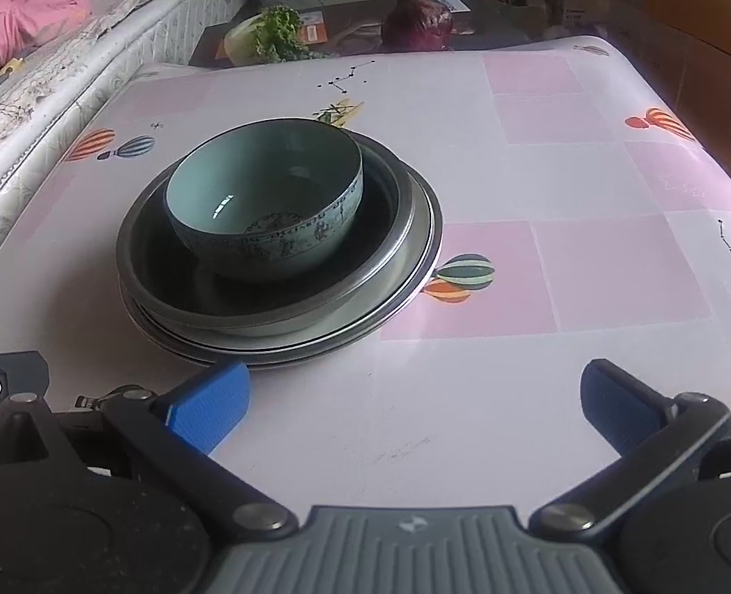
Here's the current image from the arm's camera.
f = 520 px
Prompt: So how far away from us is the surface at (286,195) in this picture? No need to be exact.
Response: 0.33 m

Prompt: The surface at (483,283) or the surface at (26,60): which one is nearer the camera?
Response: the surface at (483,283)

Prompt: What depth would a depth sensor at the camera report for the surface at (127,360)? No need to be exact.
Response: 0.29 m

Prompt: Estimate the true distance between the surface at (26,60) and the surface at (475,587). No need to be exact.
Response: 0.94 m

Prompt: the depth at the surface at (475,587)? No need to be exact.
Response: 0.05 m

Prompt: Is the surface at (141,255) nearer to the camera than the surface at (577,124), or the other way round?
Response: the surface at (141,255)

